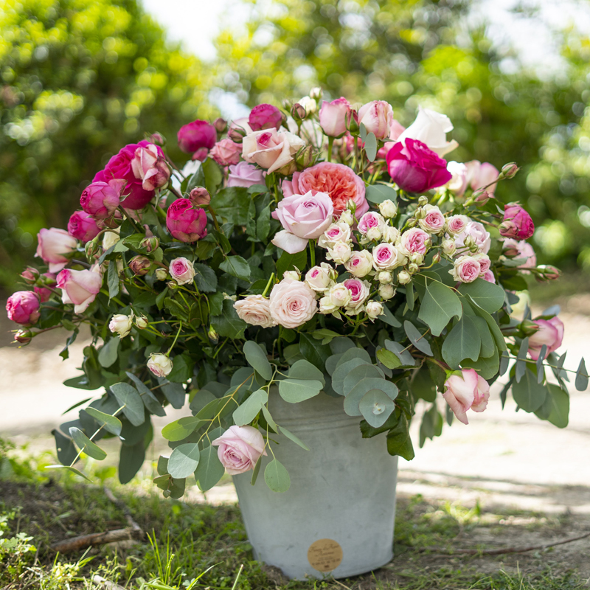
length of the pink rose @ (x=330, y=186):
94 millimeters
distance from camera to the rose bud @ (x=102, y=198):
869 millimeters
the rose bud @ (x=102, y=198) width:
56 millimeters
the flower arrangement @ (x=290, y=288) longest visible dimension:
635 millimeters
